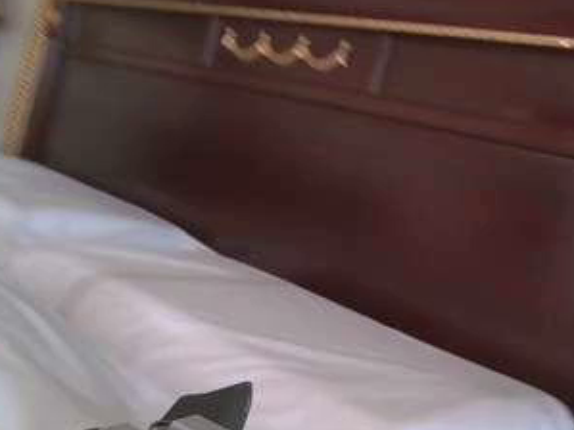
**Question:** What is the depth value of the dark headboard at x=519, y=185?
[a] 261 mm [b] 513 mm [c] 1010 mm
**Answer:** c

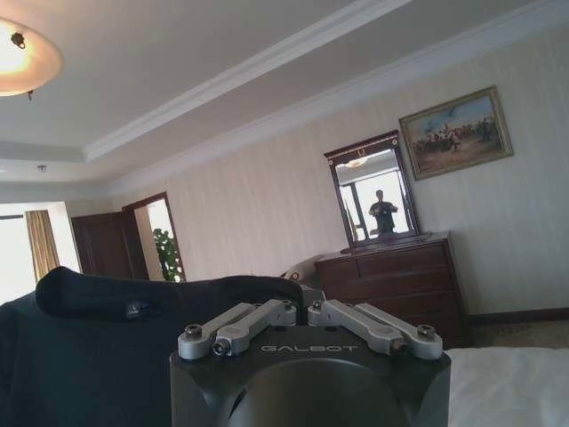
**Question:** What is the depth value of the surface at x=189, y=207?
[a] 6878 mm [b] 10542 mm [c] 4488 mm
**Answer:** c

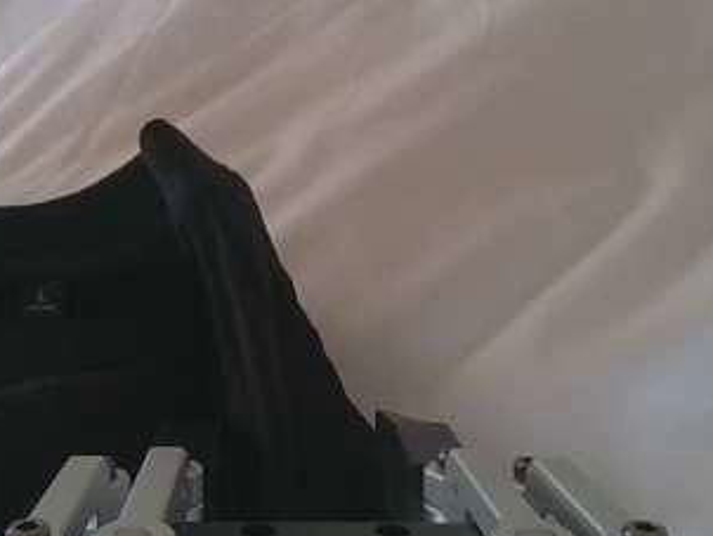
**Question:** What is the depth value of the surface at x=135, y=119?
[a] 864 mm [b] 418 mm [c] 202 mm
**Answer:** b

